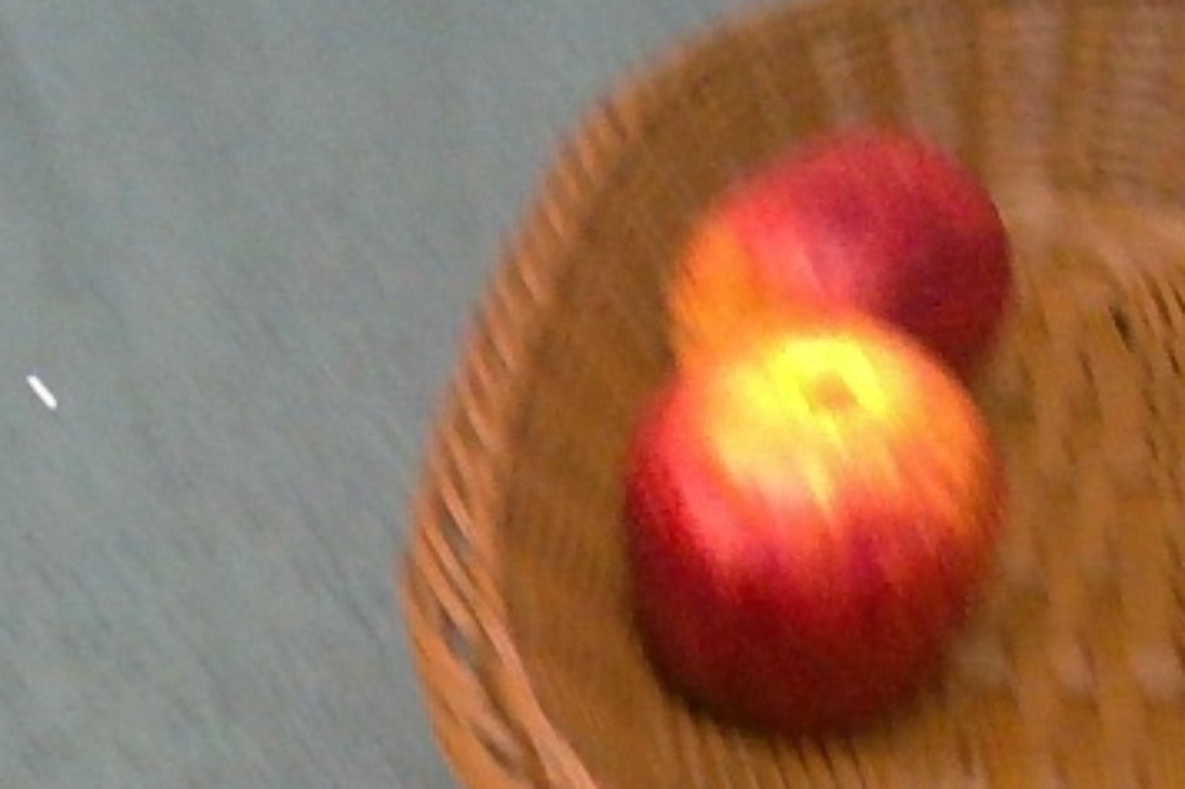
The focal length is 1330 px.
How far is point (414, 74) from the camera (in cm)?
51.2
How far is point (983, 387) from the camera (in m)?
0.321
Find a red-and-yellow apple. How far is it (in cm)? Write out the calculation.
Location: (813, 481)
Edge pixels: (797, 332), (833, 727)
Size in the image = sqrt((833 - 797)^2 + (727 - 332)^2) = 397 px
Real size: about 7.0 cm
Distance = focal length * real size / size in the image = 1330 * 7.0 / 397 = 23.5 cm
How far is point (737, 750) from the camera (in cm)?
24.9
